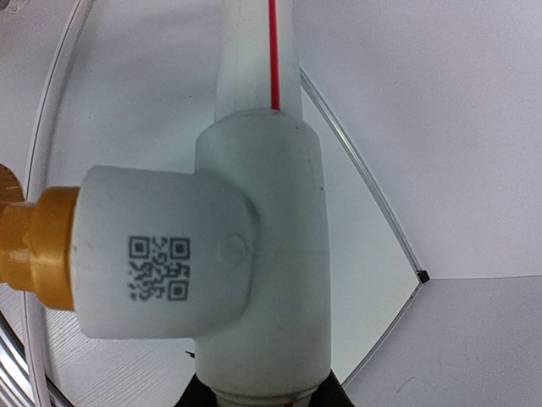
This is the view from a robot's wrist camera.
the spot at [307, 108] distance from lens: 599 mm.
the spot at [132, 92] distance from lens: 443 mm.
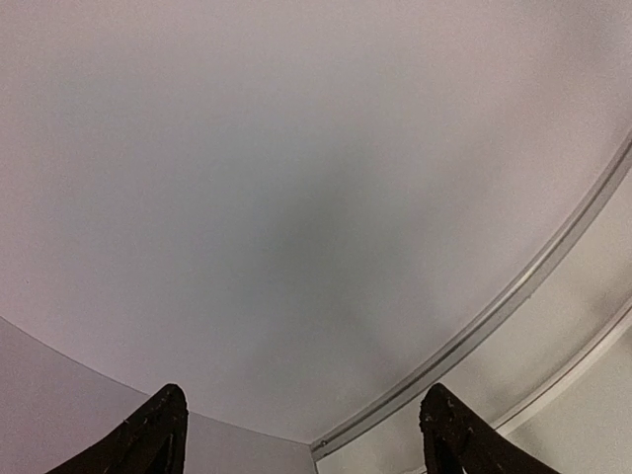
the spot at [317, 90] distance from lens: 296 mm.
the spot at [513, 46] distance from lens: 296 mm.
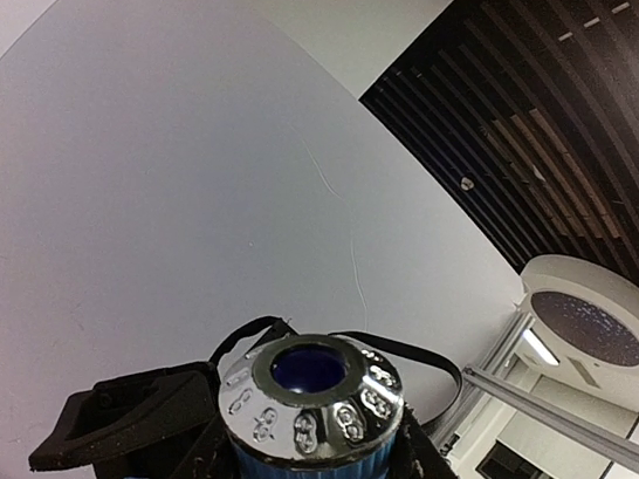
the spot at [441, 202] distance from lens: 702 mm.
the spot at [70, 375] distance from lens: 544 mm.
